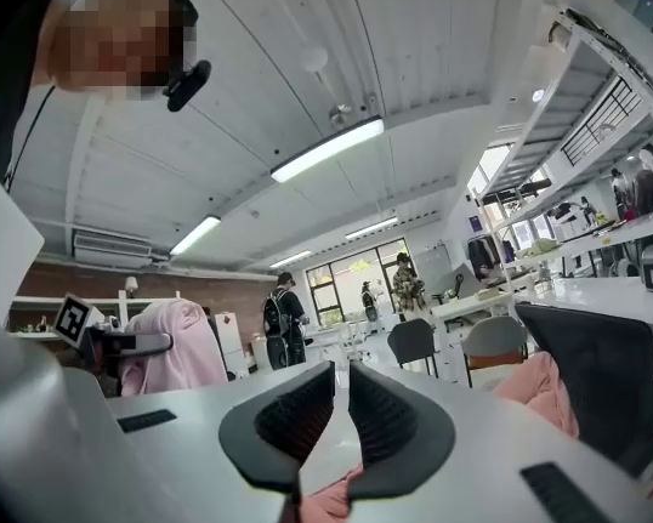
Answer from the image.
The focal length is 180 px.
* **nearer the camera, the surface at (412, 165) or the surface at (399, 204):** The surface at (412, 165)
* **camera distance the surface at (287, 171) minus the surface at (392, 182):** -1.37 meters
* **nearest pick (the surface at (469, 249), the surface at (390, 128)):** The surface at (390, 128)
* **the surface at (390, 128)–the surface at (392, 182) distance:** 1.57 meters
